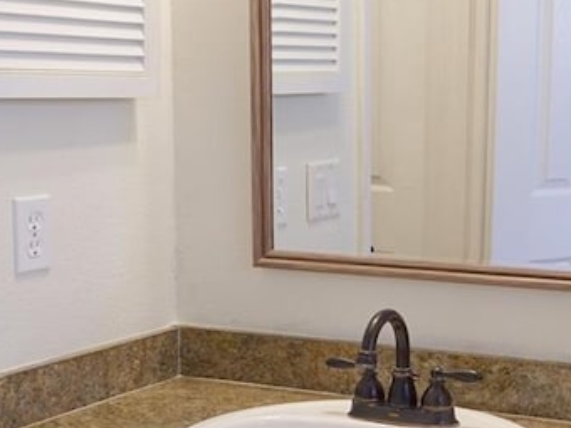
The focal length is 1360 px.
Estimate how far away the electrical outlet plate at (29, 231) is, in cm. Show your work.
Edge pixels: (30, 196), (33, 275)
Actual size ~ 11.2 cm
Size in the image = sqrt((33 - 30)**2 + (275 - 196)**2) = 79 px
Depth = focal length * actual size / size in the image = 1360 * 11.2 / 79 = 192.8 cm
